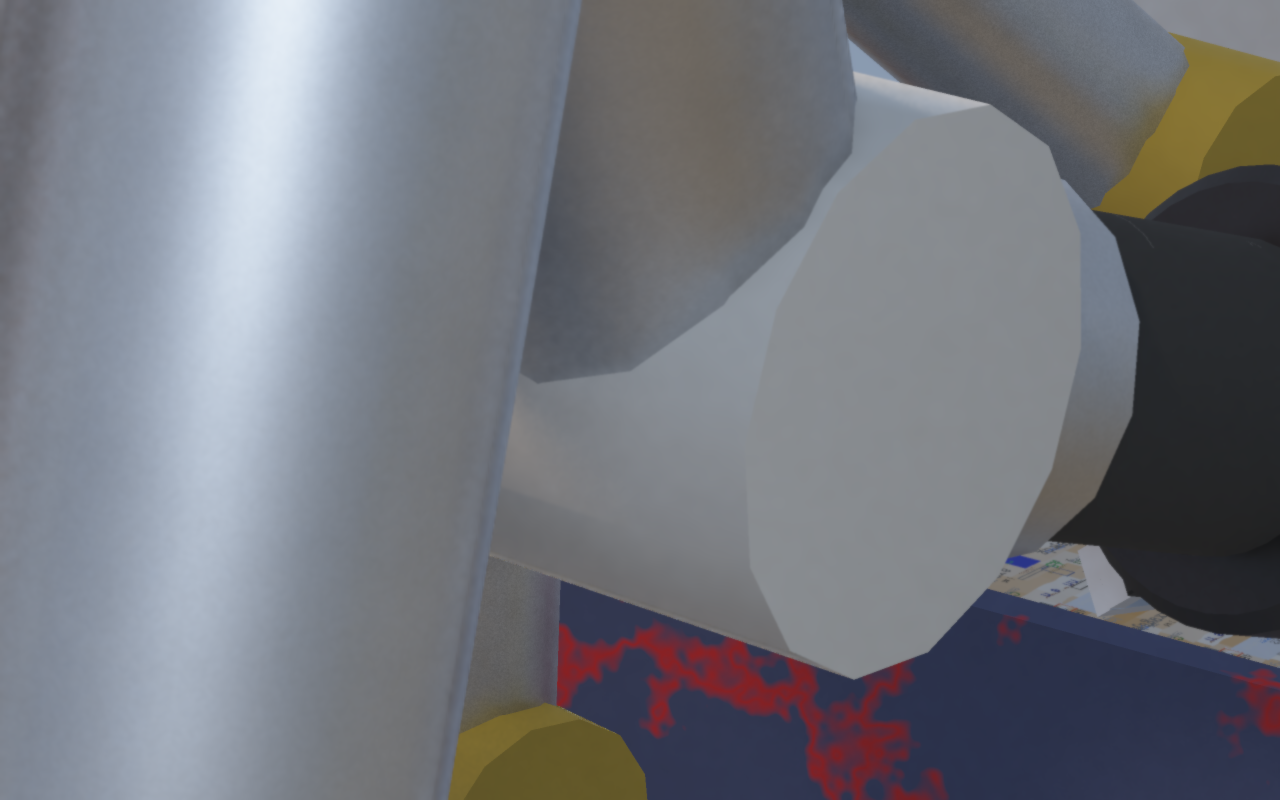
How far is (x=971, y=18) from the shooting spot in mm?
1026

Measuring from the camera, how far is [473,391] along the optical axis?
0.48m

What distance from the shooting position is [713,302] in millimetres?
598

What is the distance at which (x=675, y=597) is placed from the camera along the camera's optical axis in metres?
0.63

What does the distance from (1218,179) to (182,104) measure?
12.97 inches

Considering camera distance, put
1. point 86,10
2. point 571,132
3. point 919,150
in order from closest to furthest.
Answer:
1. point 86,10
2. point 571,132
3. point 919,150

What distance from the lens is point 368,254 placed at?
0.47m

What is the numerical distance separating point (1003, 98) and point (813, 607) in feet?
1.44

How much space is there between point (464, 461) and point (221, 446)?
0.03 meters

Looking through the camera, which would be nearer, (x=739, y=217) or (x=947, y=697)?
(x=739, y=217)

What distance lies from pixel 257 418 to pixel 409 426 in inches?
0.70

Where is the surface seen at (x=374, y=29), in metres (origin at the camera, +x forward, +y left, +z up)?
(0.460, 0.028, 0.039)

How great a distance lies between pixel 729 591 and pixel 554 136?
0.14 meters

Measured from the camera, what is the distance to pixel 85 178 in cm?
46.5

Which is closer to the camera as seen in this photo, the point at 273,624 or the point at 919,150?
the point at 273,624

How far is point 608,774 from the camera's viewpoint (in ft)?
3.42

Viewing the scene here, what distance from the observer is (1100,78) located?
1.04 metres

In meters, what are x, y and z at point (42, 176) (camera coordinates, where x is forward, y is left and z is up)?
(0.469, 0.065, 0.024)

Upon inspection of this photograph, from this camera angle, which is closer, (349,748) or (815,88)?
(349,748)

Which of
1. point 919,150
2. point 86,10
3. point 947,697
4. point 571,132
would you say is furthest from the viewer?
point 947,697

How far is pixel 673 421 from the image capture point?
0.60 metres

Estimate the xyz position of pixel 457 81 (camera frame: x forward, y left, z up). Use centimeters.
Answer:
(46.6, 2.0, 3.4)

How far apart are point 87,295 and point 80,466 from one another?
1.9 cm
